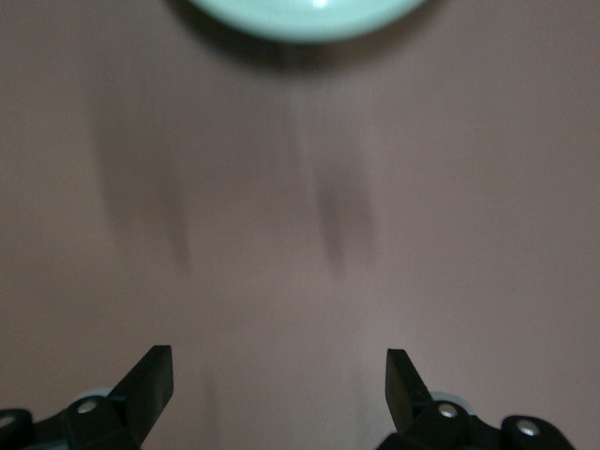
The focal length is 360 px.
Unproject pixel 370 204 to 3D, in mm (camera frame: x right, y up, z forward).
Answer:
(42, 15, 226)

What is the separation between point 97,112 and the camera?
223 millimetres

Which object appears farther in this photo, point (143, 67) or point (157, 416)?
point (143, 67)

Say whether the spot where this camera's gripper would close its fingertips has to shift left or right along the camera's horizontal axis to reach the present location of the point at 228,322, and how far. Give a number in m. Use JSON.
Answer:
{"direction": "left", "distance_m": 0.037}

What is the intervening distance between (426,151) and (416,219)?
43mm

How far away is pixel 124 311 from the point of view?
23.2cm

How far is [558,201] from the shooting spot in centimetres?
22.5

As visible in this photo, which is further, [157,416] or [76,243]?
[76,243]

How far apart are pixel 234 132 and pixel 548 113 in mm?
194

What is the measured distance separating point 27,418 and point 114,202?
151 millimetres

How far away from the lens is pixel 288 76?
220 millimetres

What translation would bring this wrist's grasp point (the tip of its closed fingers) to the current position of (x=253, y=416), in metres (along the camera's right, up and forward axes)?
(-0.022, -0.061, 0.072)

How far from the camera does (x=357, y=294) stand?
23.0 centimetres

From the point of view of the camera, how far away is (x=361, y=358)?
0.233 meters

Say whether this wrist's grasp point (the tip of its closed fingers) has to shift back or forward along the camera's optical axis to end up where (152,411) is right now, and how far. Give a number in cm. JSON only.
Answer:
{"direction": "back", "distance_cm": 3.4}

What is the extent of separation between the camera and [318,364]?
0.233m

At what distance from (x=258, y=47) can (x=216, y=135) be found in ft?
0.192

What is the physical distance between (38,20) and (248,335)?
232mm

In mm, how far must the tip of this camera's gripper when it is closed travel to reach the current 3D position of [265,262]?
78

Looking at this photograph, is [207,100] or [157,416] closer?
[157,416]

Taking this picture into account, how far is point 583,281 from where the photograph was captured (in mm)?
229

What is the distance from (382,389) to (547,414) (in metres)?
0.109

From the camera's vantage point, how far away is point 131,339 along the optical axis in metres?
0.233

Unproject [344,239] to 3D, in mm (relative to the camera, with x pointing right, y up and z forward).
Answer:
(26, -7, 228)

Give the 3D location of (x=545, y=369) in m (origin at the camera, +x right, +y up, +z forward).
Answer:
(0.157, -0.091, 0.233)
